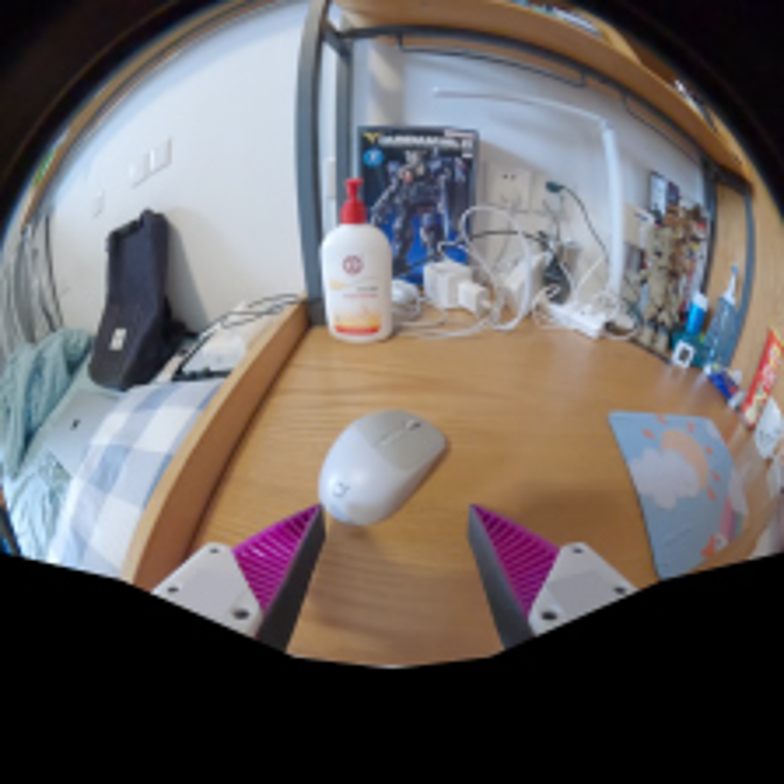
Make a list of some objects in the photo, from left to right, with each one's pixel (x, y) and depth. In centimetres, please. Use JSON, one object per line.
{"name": "white pump bottle", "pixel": [358, 253], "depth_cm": 31.3}
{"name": "white computer mouse", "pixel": [379, 460], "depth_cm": 21.0}
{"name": "black model kit box", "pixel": [418, 180], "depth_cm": 40.2}
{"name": "white power adapter", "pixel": [442, 278], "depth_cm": 44.1}
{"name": "white cable", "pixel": [463, 243], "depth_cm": 46.9}
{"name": "white power adapter", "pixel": [474, 295], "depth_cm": 42.9}
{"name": "white power adapter", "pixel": [512, 288], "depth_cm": 40.8}
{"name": "white power strip", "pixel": [586, 320], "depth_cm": 40.4}

